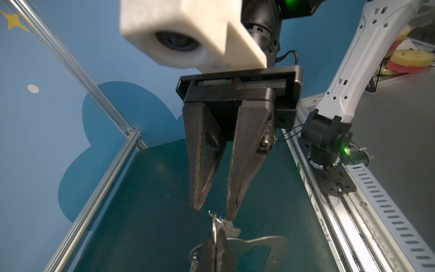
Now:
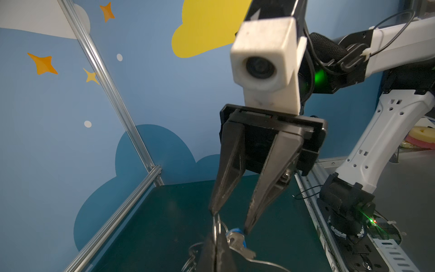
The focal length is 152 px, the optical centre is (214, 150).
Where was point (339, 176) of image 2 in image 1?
[319, 112]
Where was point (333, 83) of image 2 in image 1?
moved
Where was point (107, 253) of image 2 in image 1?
[103, 218]
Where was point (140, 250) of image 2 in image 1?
[135, 210]
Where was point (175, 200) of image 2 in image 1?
[161, 160]
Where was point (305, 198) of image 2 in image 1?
[287, 139]
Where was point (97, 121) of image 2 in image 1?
[44, 82]
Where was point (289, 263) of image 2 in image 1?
[272, 197]
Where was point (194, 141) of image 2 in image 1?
[171, 96]
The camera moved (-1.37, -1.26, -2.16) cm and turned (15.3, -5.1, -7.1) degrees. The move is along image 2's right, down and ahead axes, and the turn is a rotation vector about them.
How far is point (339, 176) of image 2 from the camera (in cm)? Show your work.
In image 1: (319, 112)
Lens distortion: small
Corrected for the turn = (319, 112) rotated by (-15.3, 5.1, 7.1) degrees = (340, 167)
Parallax in y = 167 - 176 = -9 px, too small to triangulate
Depth ~ 35.4 cm
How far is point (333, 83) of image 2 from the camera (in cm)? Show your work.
In image 1: it moved, so can't triangulate
Depth ~ 21.0 cm
